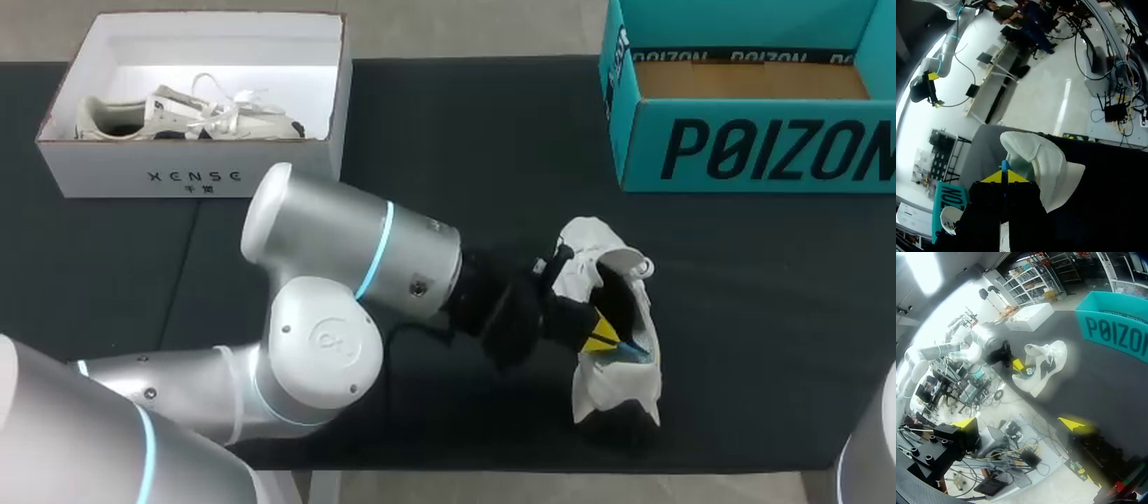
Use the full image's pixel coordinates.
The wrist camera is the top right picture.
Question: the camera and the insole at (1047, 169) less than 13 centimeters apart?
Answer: Yes

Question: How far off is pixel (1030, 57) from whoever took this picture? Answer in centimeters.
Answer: Approximately 267.1 centimeters

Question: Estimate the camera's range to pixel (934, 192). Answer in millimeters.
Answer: Approximately 2025 millimeters

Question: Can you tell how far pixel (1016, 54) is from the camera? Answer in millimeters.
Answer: Approximately 3253 millimeters

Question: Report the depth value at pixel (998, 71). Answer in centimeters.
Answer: Approximately 281.4 centimeters

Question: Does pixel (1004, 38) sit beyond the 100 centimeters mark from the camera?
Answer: Yes

